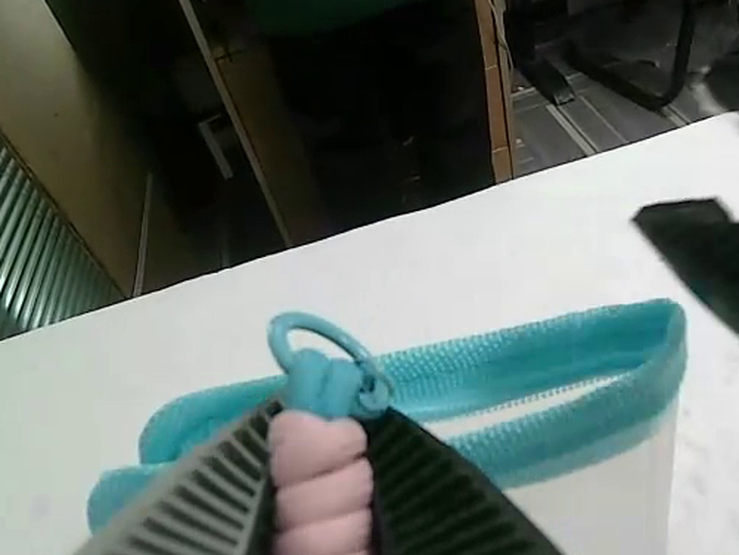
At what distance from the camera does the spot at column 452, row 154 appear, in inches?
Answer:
44 inches
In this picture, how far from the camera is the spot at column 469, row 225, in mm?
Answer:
485 millimeters
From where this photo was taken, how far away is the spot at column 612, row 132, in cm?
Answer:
170 centimeters
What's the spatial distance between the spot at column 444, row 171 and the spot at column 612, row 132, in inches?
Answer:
30 inches
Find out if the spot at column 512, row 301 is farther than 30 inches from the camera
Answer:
No
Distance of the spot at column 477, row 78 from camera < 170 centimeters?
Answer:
Yes
